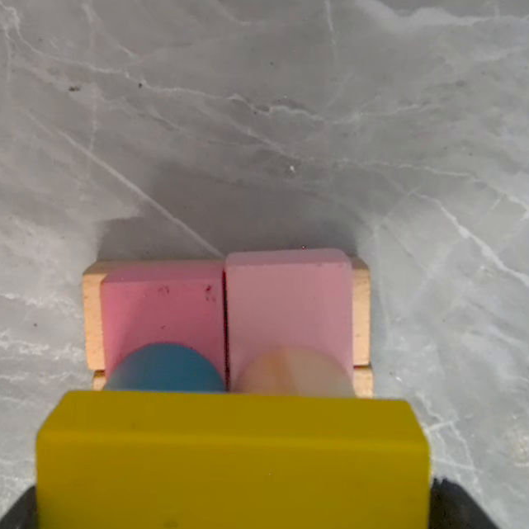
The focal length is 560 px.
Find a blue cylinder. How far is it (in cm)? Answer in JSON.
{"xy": [164, 369], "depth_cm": 12.0}
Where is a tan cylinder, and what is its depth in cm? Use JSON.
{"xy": [294, 375], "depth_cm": 12.5}
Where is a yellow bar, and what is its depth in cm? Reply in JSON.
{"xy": [232, 505], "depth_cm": 8.5}
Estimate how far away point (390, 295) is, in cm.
15.9
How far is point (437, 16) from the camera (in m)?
0.150
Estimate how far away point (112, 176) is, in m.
0.156
